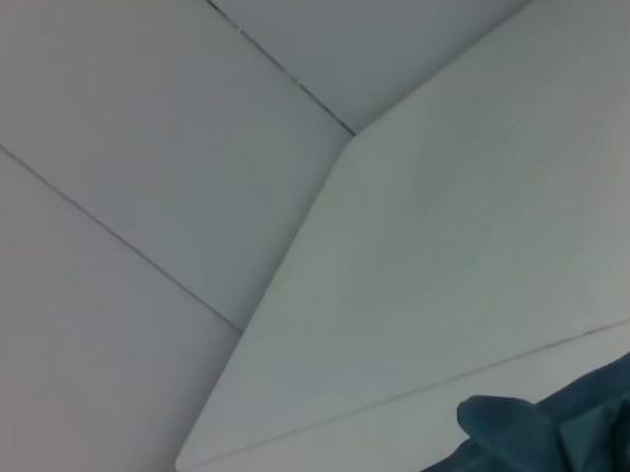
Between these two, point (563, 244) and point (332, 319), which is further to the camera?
point (332, 319)

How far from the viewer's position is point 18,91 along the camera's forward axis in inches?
40.38

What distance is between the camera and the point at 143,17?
1.132 meters

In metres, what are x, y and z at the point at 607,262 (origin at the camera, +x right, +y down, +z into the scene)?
(0.185, 0.017, 0.527)

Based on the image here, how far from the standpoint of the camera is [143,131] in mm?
1104

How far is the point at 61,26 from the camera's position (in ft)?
3.507

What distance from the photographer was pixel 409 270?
77.9 cm

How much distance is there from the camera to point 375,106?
4.082 feet

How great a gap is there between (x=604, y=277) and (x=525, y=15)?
0.595 meters

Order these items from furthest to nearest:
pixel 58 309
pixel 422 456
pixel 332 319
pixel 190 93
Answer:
pixel 190 93 > pixel 58 309 > pixel 332 319 > pixel 422 456

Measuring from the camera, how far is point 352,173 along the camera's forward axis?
3.856ft

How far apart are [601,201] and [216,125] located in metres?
0.685

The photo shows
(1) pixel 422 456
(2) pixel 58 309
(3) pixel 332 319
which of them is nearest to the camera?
(1) pixel 422 456

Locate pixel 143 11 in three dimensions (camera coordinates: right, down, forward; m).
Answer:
(-0.231, -0.302, 1.134)

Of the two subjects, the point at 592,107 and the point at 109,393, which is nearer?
the point at 592,107

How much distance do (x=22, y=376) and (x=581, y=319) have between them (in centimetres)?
68.1

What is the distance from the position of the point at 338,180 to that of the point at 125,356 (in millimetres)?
399

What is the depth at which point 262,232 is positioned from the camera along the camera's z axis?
1.177 meters

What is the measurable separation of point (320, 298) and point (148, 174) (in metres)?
0.317

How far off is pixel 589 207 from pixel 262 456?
0.375 m

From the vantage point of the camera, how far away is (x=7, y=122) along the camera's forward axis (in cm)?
101.3

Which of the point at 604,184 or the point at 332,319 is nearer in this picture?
the point at 604,184

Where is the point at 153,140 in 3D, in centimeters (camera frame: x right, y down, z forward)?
(-21.5, -12.7, 110.9)
